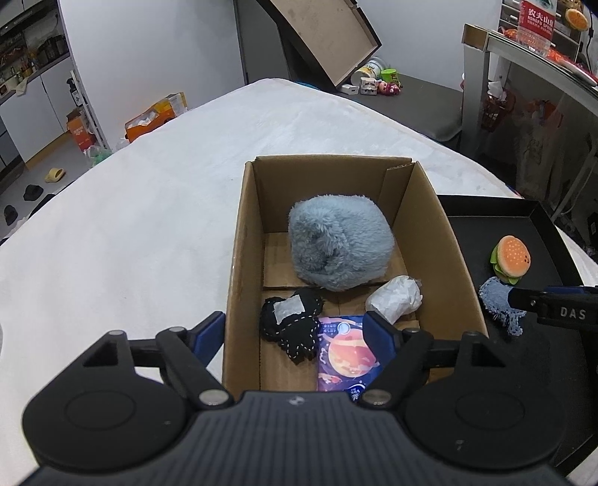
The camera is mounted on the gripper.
What distance separates the point at (247, 18) from the camera? (in m) Answer in a sentence.
Answer: Along the camera's viewing axis, the point at (247, 18) is 1.121 m out.
Given the point at (337, 210) and the point at (93, 302), return the one farther from the camera. Answer in a sentence.
Answer: Between the point at (337, 210) and the point at (93, 302), the more distant from the lens is the point at (93, 302).
Would you say the point at (200, 60) lies more than 2 m from where the camera is?
Answer: No.
the depth at the point at (370, 136)? (in m) Answer in a sentence.
Answer: Judging by eye, the point at (370, 136) is 0.427 m from the camera.
